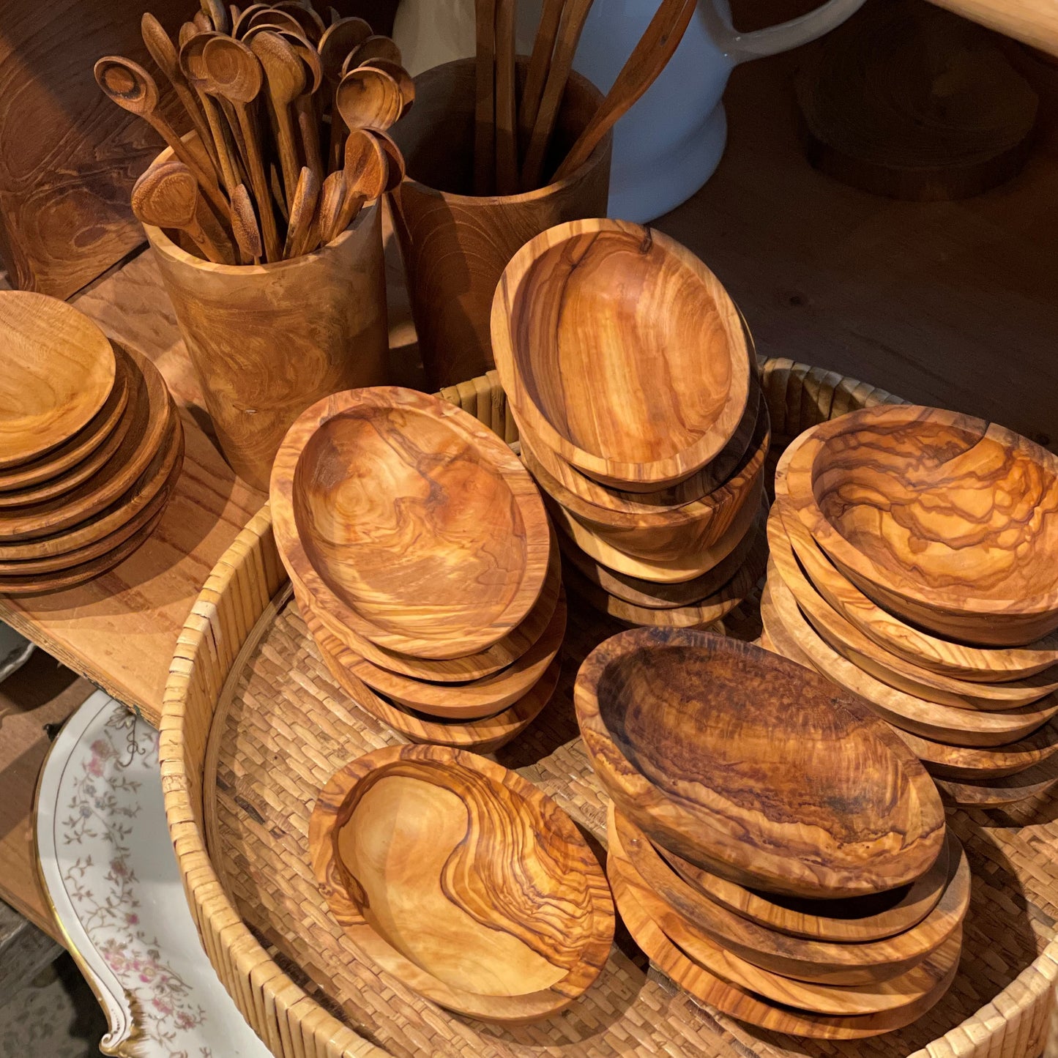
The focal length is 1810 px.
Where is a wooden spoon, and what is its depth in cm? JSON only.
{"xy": [242, 93], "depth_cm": 69.2}
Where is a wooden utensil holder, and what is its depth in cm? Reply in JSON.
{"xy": [277, 332], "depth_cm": 75.2}
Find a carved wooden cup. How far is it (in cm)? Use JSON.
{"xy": [471, 223], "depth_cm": 75.8}
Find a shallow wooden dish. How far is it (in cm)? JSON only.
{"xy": [745, 796], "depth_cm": 63.4}
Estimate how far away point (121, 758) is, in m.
1.021
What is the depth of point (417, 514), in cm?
74.0
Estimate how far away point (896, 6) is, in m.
0.981
